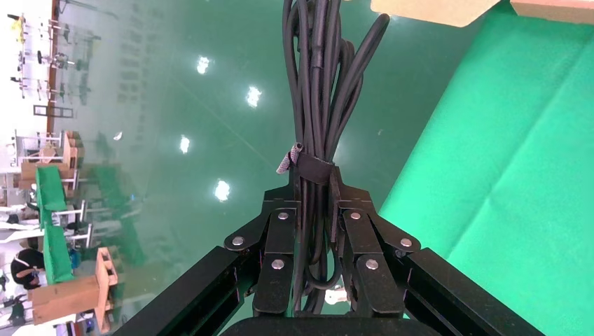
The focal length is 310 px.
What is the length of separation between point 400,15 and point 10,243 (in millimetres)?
3414

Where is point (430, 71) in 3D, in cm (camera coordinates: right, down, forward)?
(18.3, -13.8, 41.7)

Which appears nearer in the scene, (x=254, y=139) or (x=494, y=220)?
(x=494, y=220)

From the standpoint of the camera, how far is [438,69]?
1.344 feet

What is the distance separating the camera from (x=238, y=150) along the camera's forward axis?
2.445ft

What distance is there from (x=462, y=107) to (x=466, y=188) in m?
0.106

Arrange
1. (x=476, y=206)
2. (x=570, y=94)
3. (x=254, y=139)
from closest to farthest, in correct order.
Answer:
(x=570, y=94), (x=476, y=206), (x=254, y=139)

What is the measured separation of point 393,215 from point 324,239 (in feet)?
1.107

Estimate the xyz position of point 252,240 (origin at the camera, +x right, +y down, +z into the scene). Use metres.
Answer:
(-0.016, 0.025, 0.109)

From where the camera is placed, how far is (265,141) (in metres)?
0.669

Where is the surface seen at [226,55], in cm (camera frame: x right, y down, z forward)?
(-17.7, -28.9, 75.7)

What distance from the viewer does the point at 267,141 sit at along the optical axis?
2.187ft

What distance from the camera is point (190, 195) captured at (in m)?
0.940

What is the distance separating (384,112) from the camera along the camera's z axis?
46.6 cm

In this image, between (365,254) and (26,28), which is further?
(26,28)

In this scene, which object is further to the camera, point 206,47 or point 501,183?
point 206,47

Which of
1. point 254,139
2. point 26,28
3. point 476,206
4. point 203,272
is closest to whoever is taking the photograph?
point 203,272

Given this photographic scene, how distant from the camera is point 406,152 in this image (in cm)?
44.8

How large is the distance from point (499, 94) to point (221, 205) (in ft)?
2.159

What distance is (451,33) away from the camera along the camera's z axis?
0.396 meters

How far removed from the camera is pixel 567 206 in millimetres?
332

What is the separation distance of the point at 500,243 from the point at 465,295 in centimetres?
36.0

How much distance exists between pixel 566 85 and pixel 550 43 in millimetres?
50
